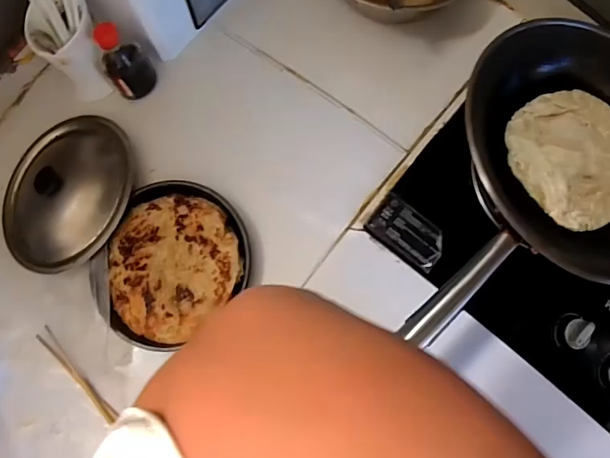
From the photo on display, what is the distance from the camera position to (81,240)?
0.595 m

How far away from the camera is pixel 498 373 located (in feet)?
1.688

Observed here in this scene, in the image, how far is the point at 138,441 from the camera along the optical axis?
12.4cm

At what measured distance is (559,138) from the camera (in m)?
0.571

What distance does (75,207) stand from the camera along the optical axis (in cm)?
59.9

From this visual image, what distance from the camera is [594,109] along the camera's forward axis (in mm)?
574

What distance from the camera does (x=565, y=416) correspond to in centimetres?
50.2

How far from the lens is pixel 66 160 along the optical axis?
62.2 cm

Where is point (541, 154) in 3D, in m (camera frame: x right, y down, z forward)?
(0.295, -0.104, 0.568)

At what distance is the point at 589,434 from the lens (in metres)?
0.507
